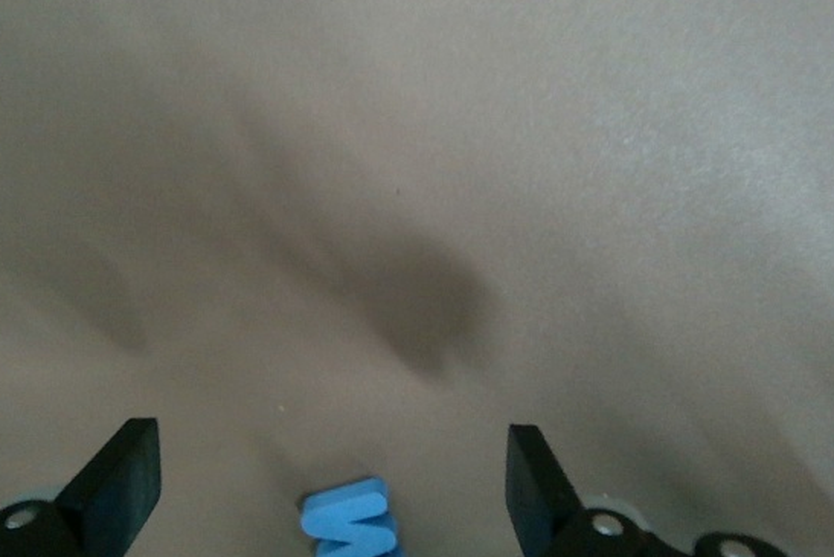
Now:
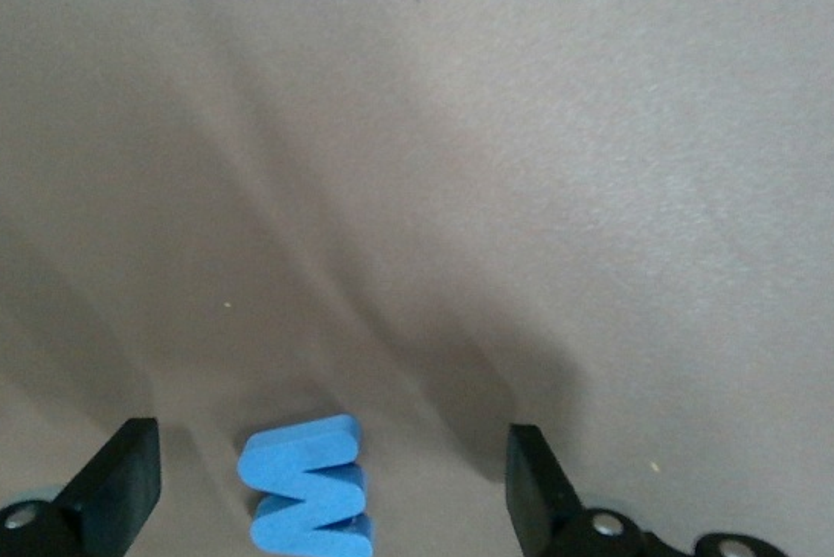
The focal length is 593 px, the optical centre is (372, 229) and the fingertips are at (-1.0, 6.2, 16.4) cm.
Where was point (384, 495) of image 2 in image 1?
[410, 533]
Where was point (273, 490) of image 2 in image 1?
[328, 537]
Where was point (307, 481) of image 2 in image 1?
[352, 529]
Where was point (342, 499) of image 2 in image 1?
[379, 540]
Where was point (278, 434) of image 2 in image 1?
[326, 496]
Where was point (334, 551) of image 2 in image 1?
out of view
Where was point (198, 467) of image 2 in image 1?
[271, 526]
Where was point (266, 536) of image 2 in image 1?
out of view
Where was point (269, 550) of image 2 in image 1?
out of view
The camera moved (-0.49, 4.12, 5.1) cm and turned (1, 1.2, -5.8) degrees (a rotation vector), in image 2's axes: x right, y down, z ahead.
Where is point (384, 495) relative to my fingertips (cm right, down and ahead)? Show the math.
In image 1: (410, 533)
Lens distortion: small
Corrected for the turn = (410, 533) rotated by (-1, -1.2, 5.8) degrees = (366, 548)
Disparity in y = 548 − 495 = 53 px
Pixels from centre = 548 − 229 = 319 px
Depth = (focal length × move down − pixels from centre × move ahead) ÷ disparity = (593 × 4.12 − 319 × 5.1) ÷ 53 = (2443.16 − 1626.9) ÷ 53 = 816.26 ÷ 53 = 15.4 cm
Right of the camera = (x − centre x) × depth ÷ focal length = (384 − 372) × 15.4 ÷ 593 = 0.3 cm
Down from the camera = (y − centre y) × depth ÷ focal length = (495 − 229) × 15.4 ÷ 593 = 6.9 cm
Offset = (right, down, depth) − fingertips = (0.3, 6.9, 15.4) − (-1.0, 6.2, 16.4) = (1.3, 0.7, -1.0) cm
If I closed now, would that point be between the fingertips? yes
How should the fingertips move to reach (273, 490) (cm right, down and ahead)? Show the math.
In image 1: (328, 537)
Lens distortion: small
Corrected for the turn = (328, 537) rotated by (-1, -1.2, 5.8) degrees = (283, 544)
Disparity in y = 544 − 490 = 54 px
Pixels from centre = 544 − 229 = 315 px
Depth = (focal length × move down − pixels from centre × move ahead) ÷ disparity = (593 × 4.12 − 315 × 5.1) ÷ 54 = (2443.16 − 1606.5) ÷ 54 = 836.66 ÷ 54 = 15.5 cm
Right of the camera = (x − centre x) × depth ÷ focal length = (273 − 372) × 15.5 ÷ 593 = -2.6 cm
Down from the camera = (y − centre y) × depth ÷ focal length = (490 − 229) × 15.5 ÷ 593 = 6.8 cm
Offset = (right, down, depth) − fingertips = (-2.6, 6.8, 15.5) − (-1.0, 6.2, 16.4) = (-1.6, 0.6, -0.9) cm
If I closed now, would that point be between the fingertips? yes
